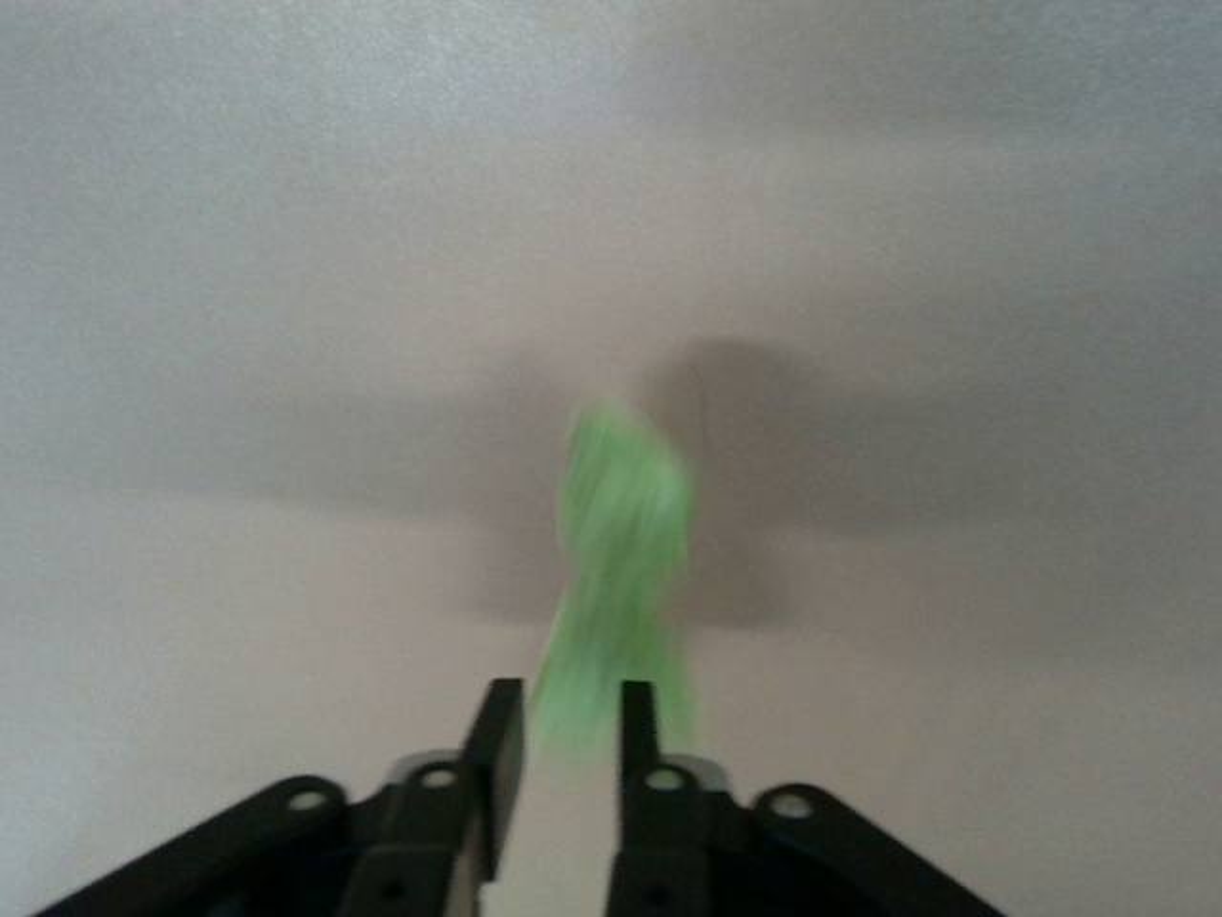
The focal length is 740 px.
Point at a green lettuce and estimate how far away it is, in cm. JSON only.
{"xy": [621, 554], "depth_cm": 20.0}
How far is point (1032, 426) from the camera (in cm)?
22.4
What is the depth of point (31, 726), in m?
0.344
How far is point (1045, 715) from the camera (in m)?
0.281
